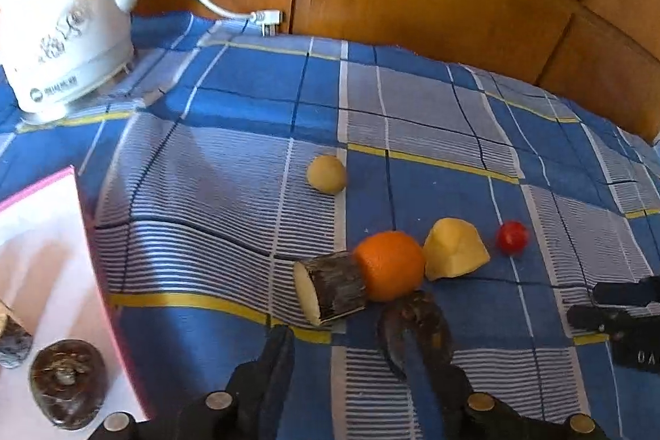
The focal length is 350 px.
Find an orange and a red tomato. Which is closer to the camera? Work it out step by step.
Orange: at (389, 258), depth: about 18.1 cm
Red tomato: at (512, 237), depth: about 23.6 cm
Depths: 18.1 < 23.6
Closer: orange
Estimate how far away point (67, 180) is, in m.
0.170
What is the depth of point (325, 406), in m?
0.159
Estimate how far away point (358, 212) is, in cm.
23.9
